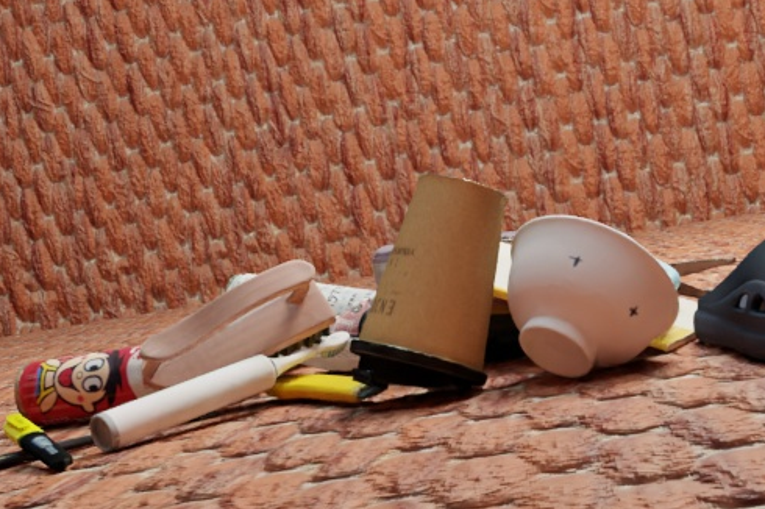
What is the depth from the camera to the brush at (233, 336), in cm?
105.4
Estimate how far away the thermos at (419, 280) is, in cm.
93.9
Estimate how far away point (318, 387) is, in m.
1.000
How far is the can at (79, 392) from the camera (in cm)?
113.5
